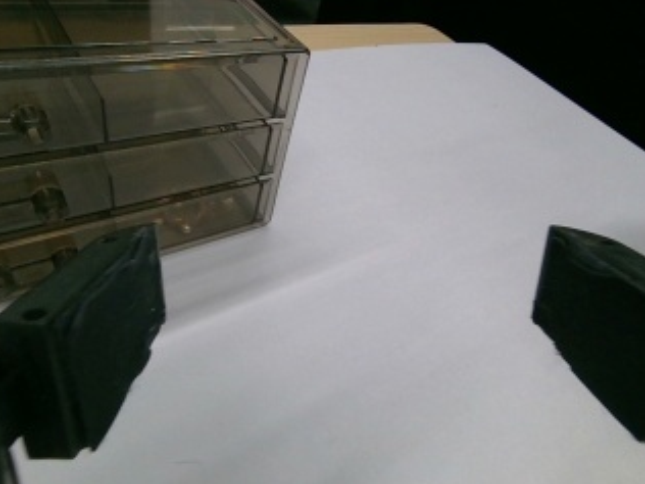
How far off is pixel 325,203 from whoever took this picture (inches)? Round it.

Maybe 11 inches.

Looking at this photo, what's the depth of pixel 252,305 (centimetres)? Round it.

About 21 centimetres from the camera.

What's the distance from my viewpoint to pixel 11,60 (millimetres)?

It's roughly 129 millimetres from the lens.

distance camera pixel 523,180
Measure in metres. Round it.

Its depth is about 0.36 metres.

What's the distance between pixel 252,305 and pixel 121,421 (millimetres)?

I get 74 millimetres.

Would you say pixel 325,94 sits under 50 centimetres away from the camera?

yes

